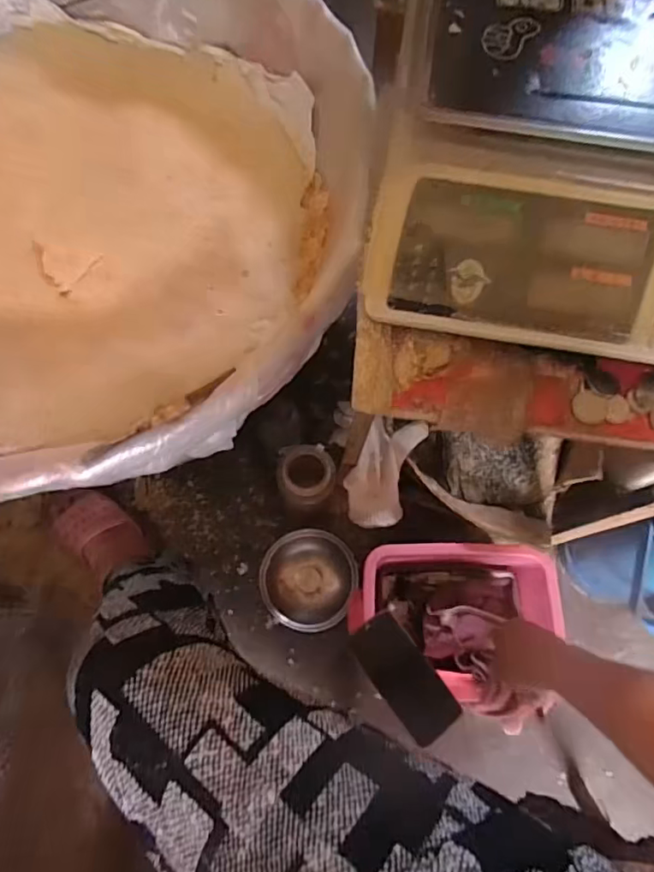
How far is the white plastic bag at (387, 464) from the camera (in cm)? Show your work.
Endpoints: (408, 423), (374, 528)
Real size ≈ 15.9 cm
Apparent size = √((408 − 374)² + (528 − 423)²) = 110 px
Focal length ≈ 550 px
Distance = focal length × real size ÷ apparent size = 550 × 15.9 ÷ 110 = 79.5 cm
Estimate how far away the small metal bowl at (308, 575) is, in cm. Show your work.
Endpoints: (308, 529), (308, 633)
Real size ≈ 16.4 cm
Apparent size = 633 − 529 = 104 px
Distance = focal length × real size ÷ apparent size = 550 × 16.4 ÷ 104 = 86.7 cm
